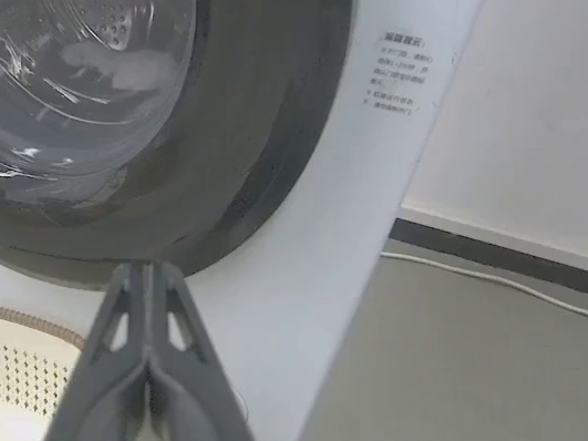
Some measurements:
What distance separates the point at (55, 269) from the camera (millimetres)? about 479 mm
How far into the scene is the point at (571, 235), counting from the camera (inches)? about 40.8 in
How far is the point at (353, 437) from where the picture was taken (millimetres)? about 729 mm
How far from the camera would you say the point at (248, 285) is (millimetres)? about 505 mm
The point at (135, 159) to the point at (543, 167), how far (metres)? about 0.759 m
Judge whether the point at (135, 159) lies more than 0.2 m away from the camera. yes
